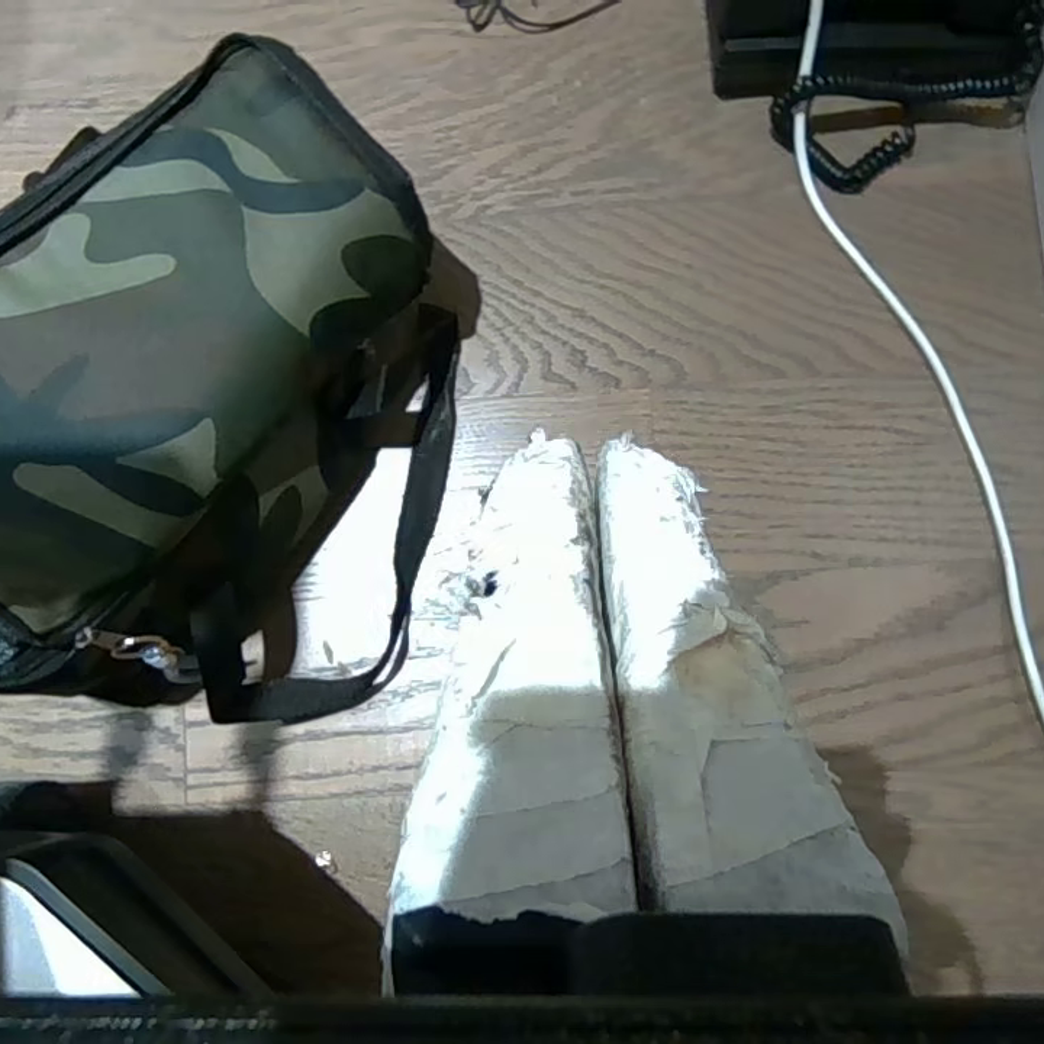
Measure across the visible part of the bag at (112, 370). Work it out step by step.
Real span ≈ 32.7 cm
Opposite edges: (53, 694), (164, 92)
Span in pixels = √((164 − 53)² + (694 − 92)²) = 612 px
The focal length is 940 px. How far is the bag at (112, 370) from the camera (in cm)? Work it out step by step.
Depth = focal length × real span / span in pixels = 940 × 32.7 / 612 = 50.2 cm
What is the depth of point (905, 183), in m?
0.653
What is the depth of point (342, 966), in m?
0.602
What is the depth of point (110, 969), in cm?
36.3
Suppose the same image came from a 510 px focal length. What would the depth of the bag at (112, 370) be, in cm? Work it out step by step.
Depth = focal length × real span / span in pixels = 510 × 32.7 / 612 = 27.2 cm
